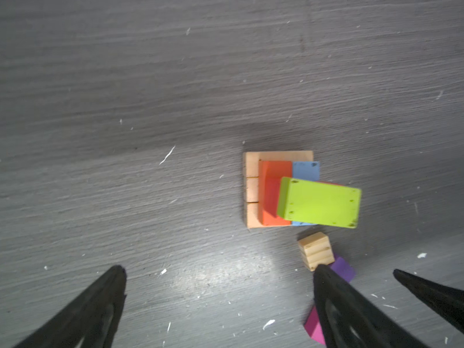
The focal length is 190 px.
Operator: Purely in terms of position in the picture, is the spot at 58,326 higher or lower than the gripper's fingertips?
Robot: lower
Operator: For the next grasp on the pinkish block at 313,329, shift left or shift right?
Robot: right
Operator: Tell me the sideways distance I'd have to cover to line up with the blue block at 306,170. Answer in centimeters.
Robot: right by 9.2
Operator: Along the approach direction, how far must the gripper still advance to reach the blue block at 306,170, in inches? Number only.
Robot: 4.3
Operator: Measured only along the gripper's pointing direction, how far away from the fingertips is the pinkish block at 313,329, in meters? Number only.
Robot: 0.056
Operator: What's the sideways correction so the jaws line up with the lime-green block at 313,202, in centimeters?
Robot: right by 7.5
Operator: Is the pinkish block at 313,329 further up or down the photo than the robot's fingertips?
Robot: down
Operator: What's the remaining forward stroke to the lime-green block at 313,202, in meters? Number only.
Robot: 0.059
